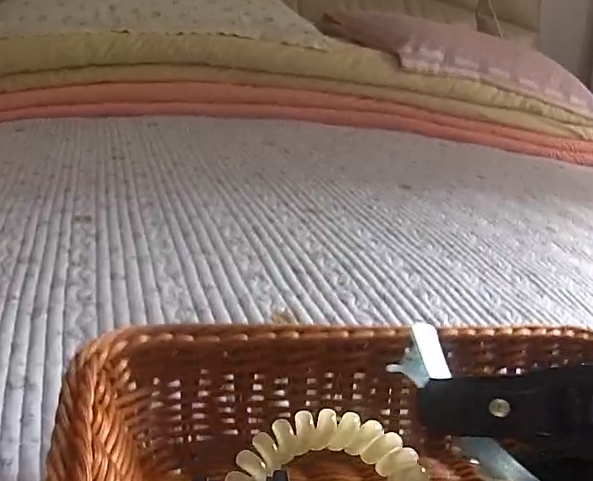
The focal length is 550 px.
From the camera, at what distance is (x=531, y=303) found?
45.5 centimetres

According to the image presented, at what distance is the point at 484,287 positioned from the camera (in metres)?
0.468

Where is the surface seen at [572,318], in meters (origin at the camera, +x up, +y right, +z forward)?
(-0.058, 0.249, 0.447)

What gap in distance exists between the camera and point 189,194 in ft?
1.876

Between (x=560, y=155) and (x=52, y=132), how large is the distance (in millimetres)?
1152

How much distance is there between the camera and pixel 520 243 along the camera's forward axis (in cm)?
60.5

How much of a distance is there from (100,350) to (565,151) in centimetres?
136.4

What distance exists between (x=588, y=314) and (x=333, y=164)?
414 millimetres

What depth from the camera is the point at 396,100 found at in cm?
112.0

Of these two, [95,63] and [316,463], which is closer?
[316,463]

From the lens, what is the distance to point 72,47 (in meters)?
0.884

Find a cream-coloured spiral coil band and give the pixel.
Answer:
[359, 464]

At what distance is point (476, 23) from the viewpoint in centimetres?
171.4

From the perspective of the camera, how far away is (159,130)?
844 mm

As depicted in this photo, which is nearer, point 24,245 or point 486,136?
point 24,245

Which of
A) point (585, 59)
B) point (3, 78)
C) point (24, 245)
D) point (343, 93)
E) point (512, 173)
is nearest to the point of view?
point (24, 245)

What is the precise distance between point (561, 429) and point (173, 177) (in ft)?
1.911

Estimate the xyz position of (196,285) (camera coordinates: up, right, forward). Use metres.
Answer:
(-0.032, -0.072, 0.393)
